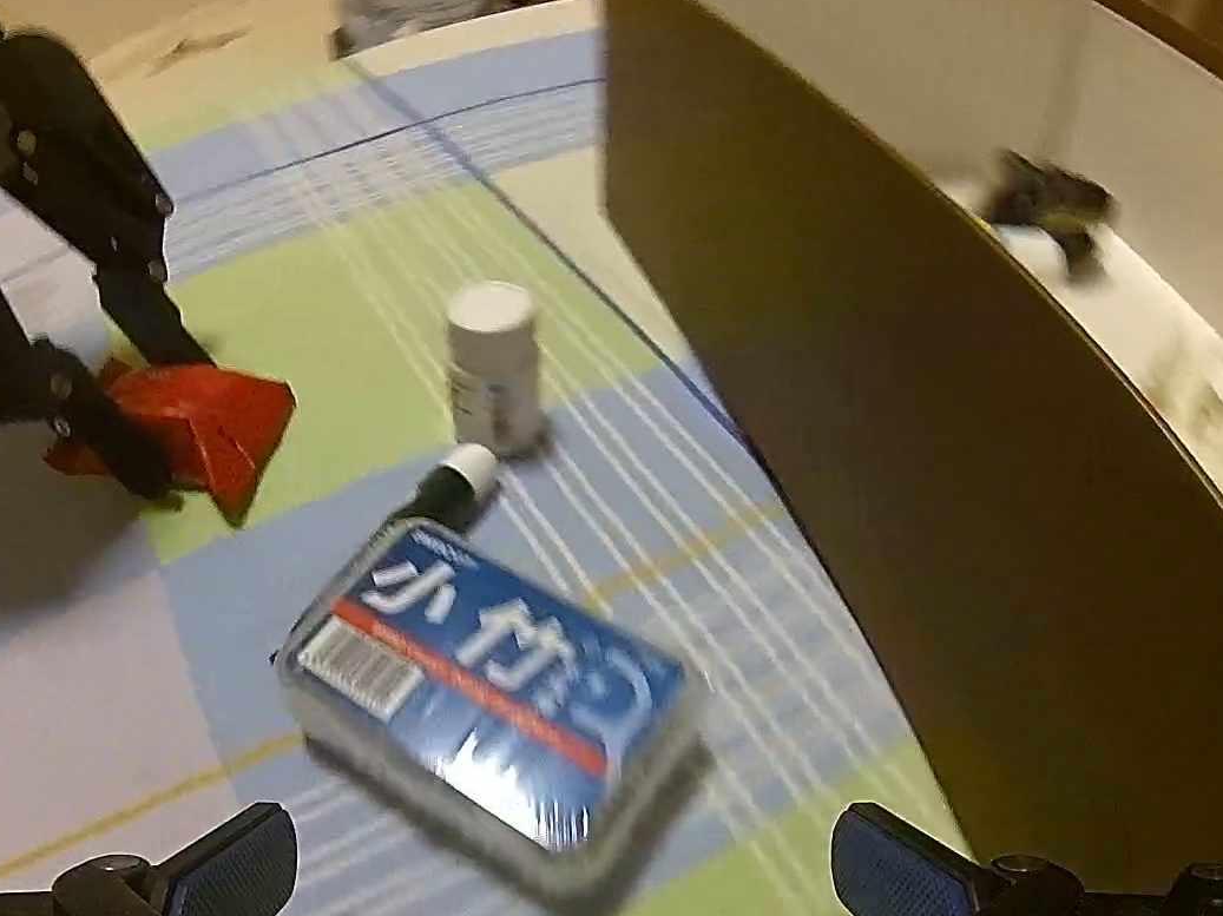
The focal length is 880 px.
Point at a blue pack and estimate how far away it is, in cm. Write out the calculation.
Location: (487, 702)
Edge pixels: (417, 811), (550, 592)
Apparent size = sqrt((550 - 417)^2 + (811 - 592)^2) = 256 px
Real size: about 5.8 cm
Depth = focal length * real size / apparent size = 880 * 5.8 / 256 = 19.9 cm
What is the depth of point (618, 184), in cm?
31.1
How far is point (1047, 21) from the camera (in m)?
0.297
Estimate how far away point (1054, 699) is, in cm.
14.4
